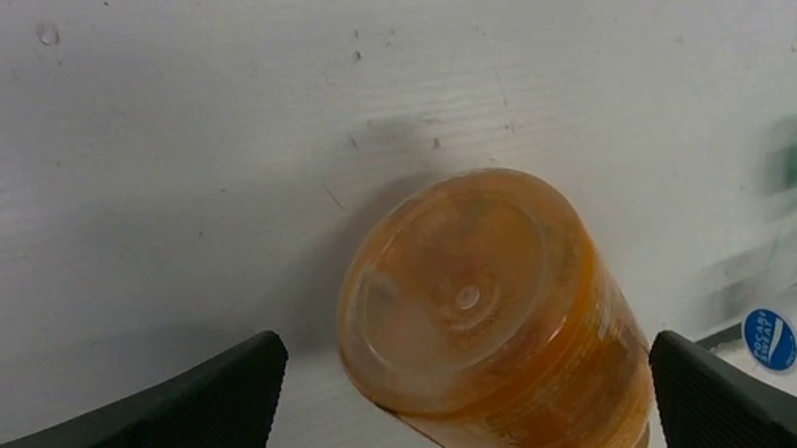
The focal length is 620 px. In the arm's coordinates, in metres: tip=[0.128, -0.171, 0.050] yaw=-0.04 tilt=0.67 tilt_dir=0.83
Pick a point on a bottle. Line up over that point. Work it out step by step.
Bottle: pixel (488, 328)
Spot straight below the gripper: (459, 371)
Error right in the picture ~ -0.001 m
Error up in the picture ~ 0.017 m
Picture right, in the arm's axes = (cos(yaw), sin(yaw)) = (cos(-0.04), sin(-0.04)) = (0.999, -0.040)
Picture up, in the arm's axes = (-sin(yaw), cos(yaw)) = (0.040, 0.999)
Move = error right * picture right + error up * picture up = -0.001 * (0.999, -0.040) + 0.017 * (0.040, 0.999) = (0.000, 0.017) m
Target = tip + move = (0.128, -0.171) + (0.000, 0.017) = (0.128, -0.154) m
Distance to move = sqrt(0.000**2 + 0.017**2) = 0.017 m
Lined up to begin with (within 0.02 m)? 0.017 < 0.02, so yes
